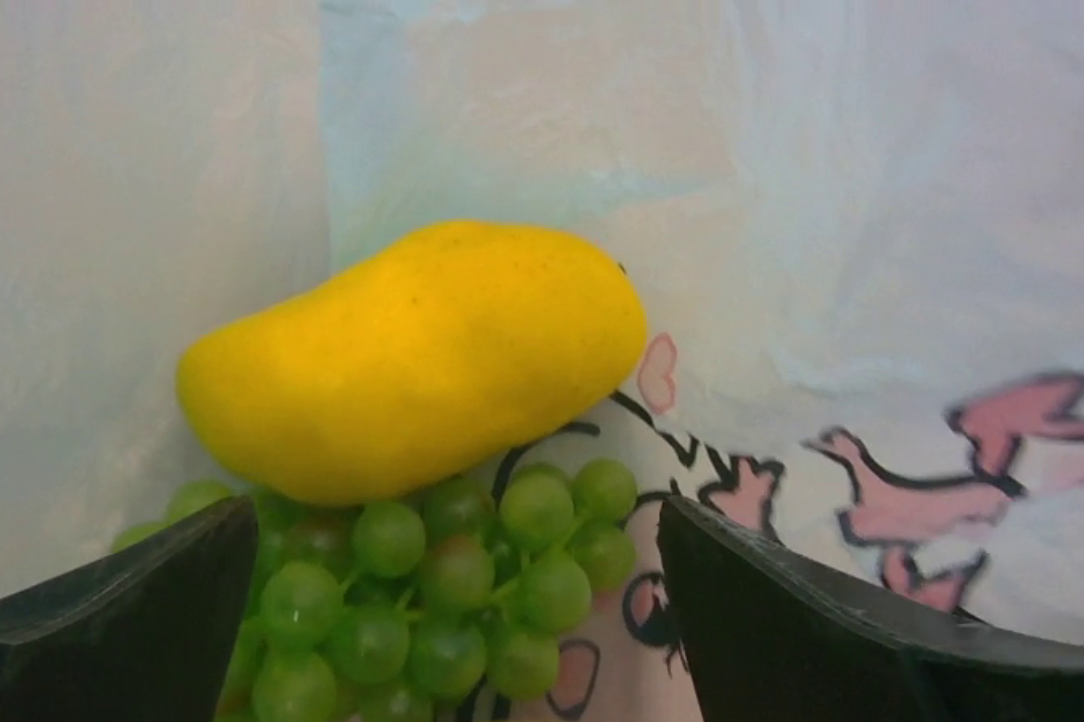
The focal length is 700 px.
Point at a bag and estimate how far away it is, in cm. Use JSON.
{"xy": [71, 169], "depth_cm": 21.5}
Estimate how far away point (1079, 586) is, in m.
0.217
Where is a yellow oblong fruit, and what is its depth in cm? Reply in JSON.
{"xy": [455, 346], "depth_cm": 16.3}
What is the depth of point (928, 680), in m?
0.063
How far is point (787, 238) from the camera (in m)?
0.237
